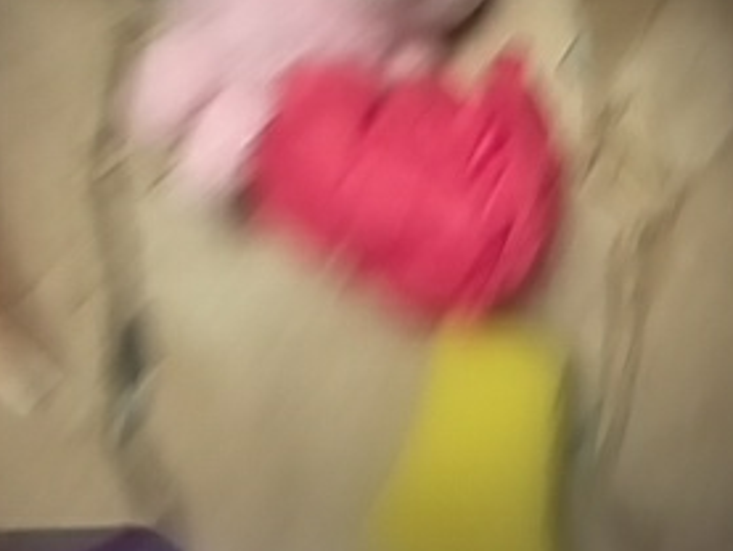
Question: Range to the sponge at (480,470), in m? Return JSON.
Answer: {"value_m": 0.163}

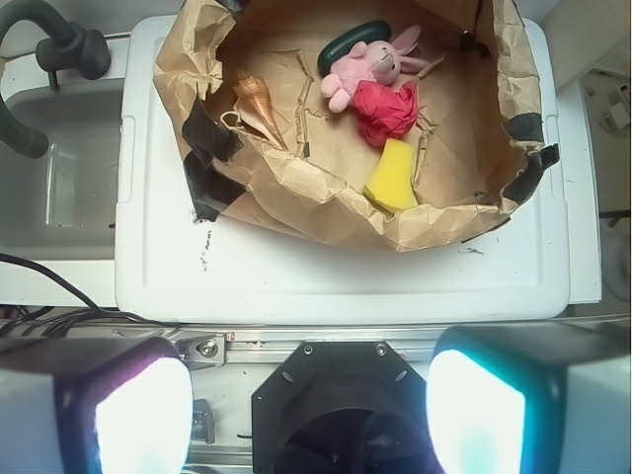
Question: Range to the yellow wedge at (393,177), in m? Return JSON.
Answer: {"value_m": 0.264}

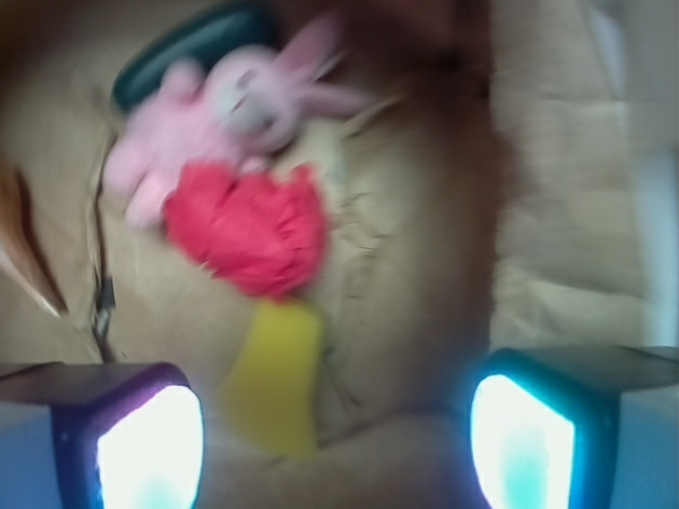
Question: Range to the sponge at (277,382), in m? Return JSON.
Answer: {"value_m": 0.126}

